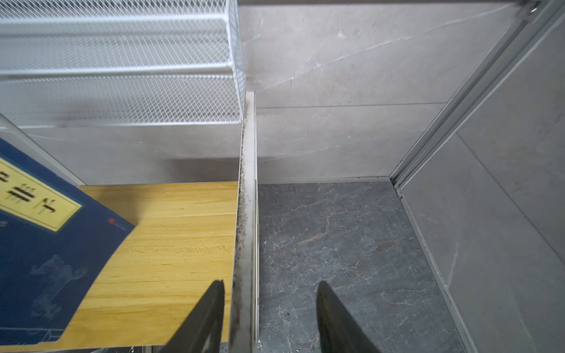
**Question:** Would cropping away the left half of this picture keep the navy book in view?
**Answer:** no

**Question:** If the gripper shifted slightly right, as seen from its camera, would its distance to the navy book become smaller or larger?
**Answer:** larger

